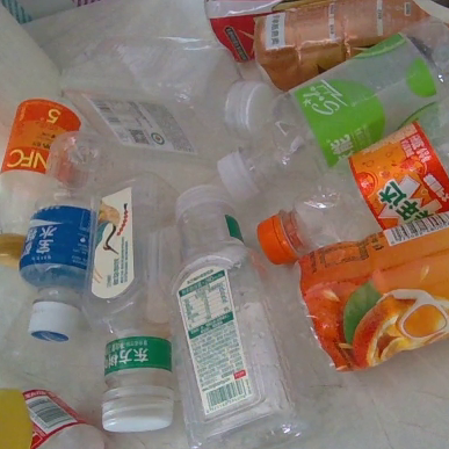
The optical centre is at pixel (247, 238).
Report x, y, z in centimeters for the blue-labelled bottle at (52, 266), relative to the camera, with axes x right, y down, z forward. (-13.3, 1.9, 31.1)
